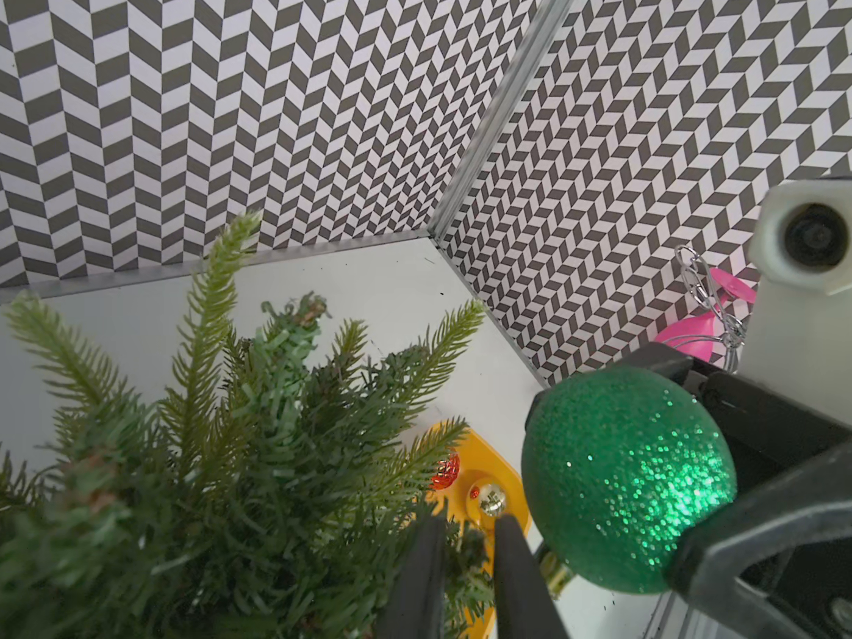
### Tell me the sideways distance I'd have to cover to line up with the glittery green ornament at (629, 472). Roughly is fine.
0.04 metres right

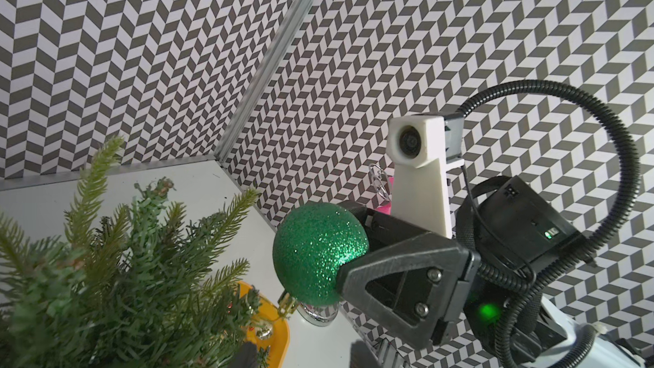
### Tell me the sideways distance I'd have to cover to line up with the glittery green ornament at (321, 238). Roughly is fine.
0.02 metres right

